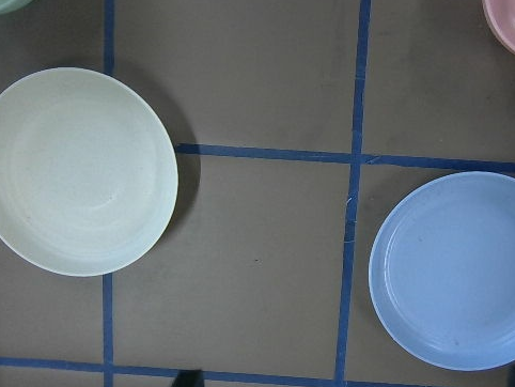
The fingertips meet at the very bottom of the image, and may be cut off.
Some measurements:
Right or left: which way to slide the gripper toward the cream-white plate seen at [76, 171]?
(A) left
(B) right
A
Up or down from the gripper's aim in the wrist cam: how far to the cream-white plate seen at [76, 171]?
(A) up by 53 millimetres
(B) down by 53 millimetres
A
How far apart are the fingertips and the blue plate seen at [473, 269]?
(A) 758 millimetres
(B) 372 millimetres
B
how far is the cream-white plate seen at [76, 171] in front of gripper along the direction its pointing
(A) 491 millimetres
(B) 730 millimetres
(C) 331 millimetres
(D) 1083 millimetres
C
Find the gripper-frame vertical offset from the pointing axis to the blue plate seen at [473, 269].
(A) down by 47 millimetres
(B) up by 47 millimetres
A
